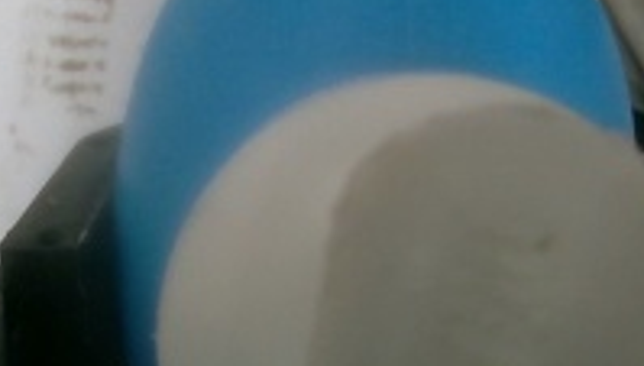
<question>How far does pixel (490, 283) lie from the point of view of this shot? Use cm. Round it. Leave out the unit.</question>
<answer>6</answer>
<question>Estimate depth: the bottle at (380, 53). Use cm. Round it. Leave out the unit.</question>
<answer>7</answer>
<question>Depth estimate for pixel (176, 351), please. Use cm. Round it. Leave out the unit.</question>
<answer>7</answer>
